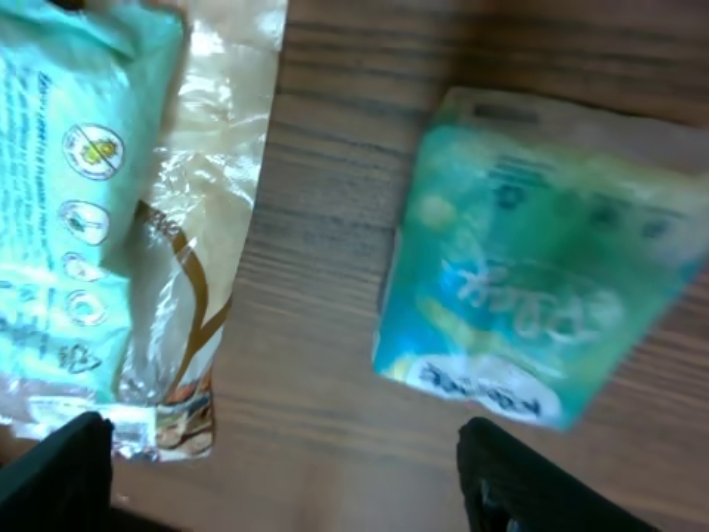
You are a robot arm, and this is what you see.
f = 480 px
Reaching the small teal pack at (573,198) means the fingers travel 4.9 centimetres to the right, 4.7 centimetres up and 1.0 centimetres forward.
